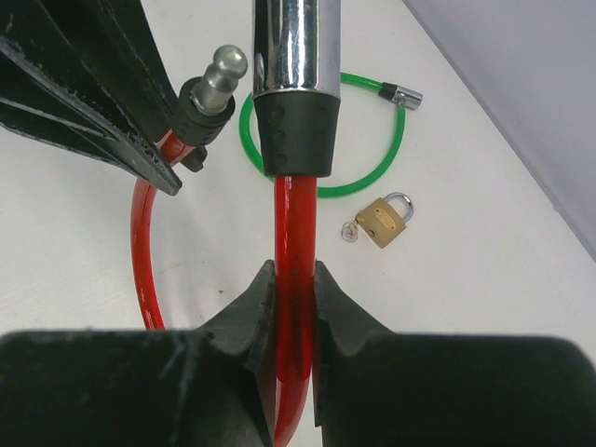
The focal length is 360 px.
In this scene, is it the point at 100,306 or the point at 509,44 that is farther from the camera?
the point at 509,44

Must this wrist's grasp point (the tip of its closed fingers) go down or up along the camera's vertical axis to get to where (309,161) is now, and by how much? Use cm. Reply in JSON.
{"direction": "up", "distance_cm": 3.5}

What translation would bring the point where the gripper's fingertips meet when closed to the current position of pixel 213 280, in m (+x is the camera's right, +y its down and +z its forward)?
(-0.084, 0.037, 0.211)

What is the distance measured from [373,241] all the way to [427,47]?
1.172ft

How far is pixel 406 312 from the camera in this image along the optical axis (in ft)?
1.31

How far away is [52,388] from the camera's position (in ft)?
0.10

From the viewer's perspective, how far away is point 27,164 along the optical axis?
35.7 cm

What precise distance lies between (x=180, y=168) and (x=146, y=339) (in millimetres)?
385

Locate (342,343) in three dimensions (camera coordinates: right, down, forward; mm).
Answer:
(8, 22, 68)

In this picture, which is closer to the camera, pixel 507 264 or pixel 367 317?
pixel 367 317

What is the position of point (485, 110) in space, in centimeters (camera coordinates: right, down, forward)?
(29.0, -18.0, 56.0)

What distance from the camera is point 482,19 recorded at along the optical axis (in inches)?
20.84

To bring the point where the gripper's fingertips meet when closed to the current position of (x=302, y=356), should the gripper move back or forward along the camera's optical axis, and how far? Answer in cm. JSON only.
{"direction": "back", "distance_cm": 3.4}

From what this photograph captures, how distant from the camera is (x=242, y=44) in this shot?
480 millimetres

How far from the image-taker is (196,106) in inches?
4.54

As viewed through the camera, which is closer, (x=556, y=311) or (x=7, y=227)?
(x=7, y=227)

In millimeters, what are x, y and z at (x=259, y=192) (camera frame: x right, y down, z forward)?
(-45, -38, 408)

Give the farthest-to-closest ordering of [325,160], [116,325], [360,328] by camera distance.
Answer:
1. [116,325]
2. [325,160]
3. [360,328]

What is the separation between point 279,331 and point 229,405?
0.06 metres

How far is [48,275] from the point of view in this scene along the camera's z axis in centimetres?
32.6

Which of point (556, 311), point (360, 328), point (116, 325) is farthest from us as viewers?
point (556, 311)

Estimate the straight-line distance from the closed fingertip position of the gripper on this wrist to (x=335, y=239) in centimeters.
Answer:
26.4

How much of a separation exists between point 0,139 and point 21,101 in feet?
0.99

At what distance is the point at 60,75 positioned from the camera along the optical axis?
0.12 metres

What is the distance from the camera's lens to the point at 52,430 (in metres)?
0.03
